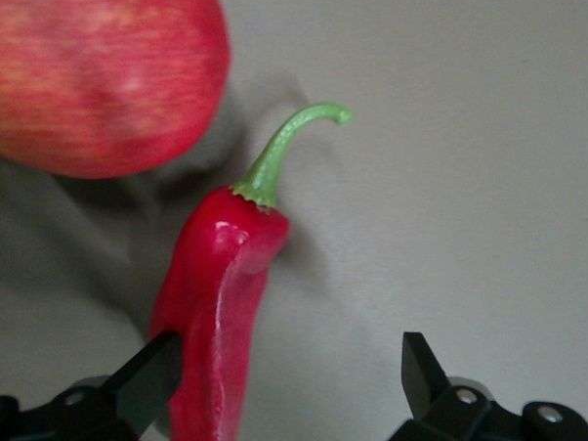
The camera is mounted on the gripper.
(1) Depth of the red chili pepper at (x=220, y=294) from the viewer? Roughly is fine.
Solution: Maybe 0.13 m.
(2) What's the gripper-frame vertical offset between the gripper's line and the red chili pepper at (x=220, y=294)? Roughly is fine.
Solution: Estimate: 0.04 m up.
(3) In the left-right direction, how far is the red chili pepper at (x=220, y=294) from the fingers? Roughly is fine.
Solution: Approximately 0.02 m left.
